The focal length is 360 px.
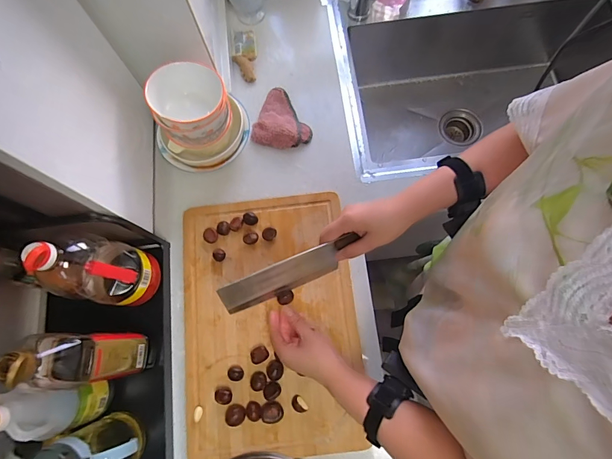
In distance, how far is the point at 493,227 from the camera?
1.098ft

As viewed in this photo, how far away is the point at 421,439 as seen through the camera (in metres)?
0.400

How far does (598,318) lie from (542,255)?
0.236 feet

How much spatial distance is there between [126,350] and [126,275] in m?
0.115

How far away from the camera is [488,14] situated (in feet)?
2.692

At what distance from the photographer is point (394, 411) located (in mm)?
432

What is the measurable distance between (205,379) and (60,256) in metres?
0.296

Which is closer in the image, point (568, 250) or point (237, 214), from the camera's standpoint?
point (568, 250)

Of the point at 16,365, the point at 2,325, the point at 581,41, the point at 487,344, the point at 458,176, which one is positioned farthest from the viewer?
the point at 581,41

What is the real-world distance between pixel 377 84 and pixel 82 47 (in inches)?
27.89

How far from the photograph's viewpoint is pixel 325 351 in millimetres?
496

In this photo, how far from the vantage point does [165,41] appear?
633mm

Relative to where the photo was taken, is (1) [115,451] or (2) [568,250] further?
(1) [115,451]

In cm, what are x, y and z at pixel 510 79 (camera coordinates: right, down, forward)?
(56.8, -41.7, 98.8)

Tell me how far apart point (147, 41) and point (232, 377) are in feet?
1.952

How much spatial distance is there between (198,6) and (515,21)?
2.411ft

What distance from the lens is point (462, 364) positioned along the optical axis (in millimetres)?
344

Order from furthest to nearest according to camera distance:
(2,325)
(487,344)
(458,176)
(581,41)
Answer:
1. (581,41)
2. (2,325)
3. (458,176)
4. (487,344)

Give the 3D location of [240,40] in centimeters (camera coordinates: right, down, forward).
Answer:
(-14.8, -42.7, 80.6)

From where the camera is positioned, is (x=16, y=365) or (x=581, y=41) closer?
(x=16, y=365)

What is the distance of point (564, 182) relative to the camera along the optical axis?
290mm

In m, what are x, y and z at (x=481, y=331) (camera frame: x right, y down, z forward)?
(0.167, 0.097, 0.338)

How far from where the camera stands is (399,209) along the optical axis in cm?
45.8
